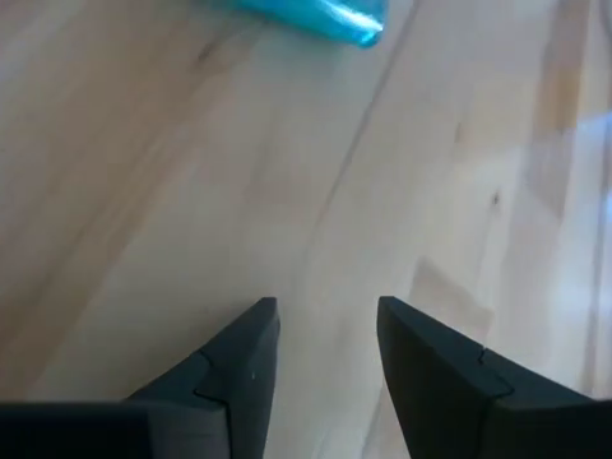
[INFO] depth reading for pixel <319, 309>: 4.7 in
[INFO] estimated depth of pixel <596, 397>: 8.0 in
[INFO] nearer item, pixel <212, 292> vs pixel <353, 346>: pixel <212, 292>
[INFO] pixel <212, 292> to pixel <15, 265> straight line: 1.6 in
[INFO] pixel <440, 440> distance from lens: 2.8 in
